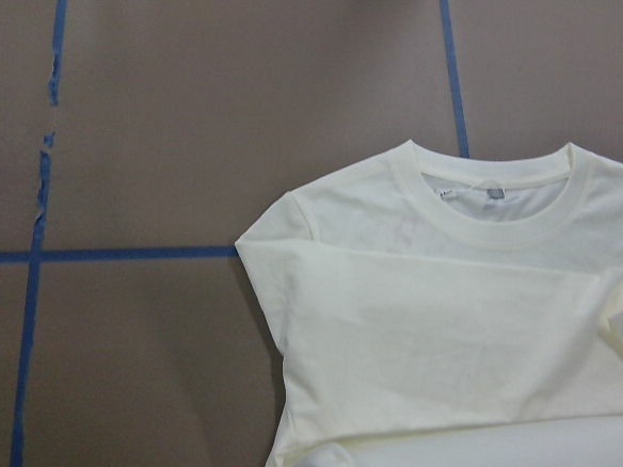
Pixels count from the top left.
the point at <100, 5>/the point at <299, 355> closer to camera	point at <299, 355>
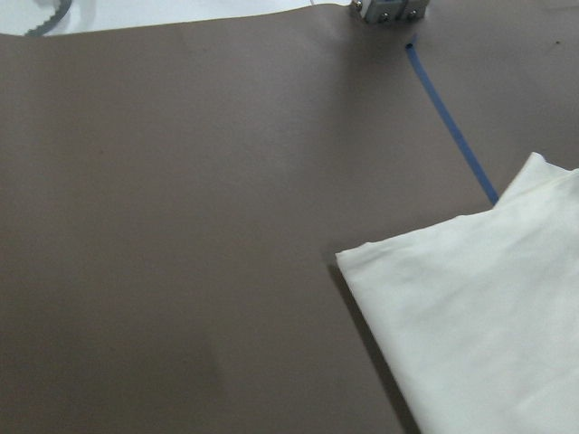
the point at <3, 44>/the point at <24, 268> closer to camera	point at <24, 268>
